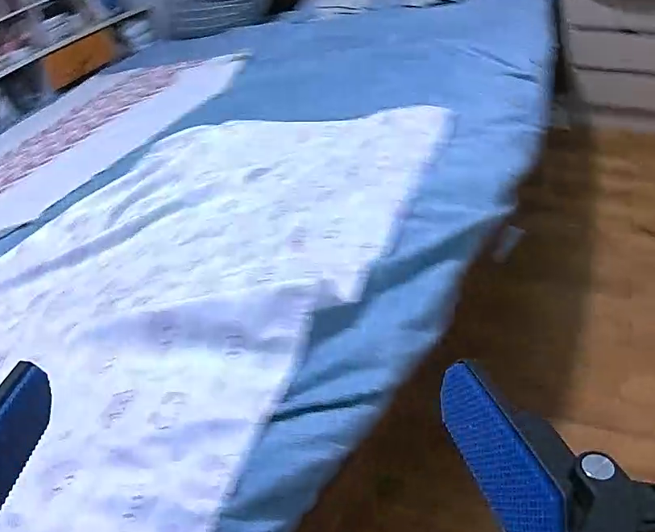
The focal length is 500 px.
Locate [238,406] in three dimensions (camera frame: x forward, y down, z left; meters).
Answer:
(0.311, 0.092, 0.056)

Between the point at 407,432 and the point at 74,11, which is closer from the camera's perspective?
the point at 407,432

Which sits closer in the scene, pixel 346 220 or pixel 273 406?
pixel 273 406

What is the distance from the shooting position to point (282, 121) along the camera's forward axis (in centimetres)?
82.7

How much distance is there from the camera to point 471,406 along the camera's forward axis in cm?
11.4

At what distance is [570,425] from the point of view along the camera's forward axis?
0.76m

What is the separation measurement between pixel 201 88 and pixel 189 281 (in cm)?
83.4

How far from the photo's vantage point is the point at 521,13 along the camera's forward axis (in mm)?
1130

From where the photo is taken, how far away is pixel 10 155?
1.15 m

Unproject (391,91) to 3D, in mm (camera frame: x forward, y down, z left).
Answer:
(810, -294, -117)

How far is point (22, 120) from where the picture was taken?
1501mm

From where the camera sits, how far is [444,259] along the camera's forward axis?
45.0 centimetres

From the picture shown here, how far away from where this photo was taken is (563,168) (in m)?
1.38

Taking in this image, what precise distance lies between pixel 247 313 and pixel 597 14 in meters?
1.53

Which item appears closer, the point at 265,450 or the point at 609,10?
the point at 265,450

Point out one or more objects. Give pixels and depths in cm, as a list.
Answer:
- wooden floor strip (608, 280): 99.8 cm

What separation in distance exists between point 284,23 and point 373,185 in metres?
1.39

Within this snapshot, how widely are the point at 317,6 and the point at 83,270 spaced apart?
1.45 metres
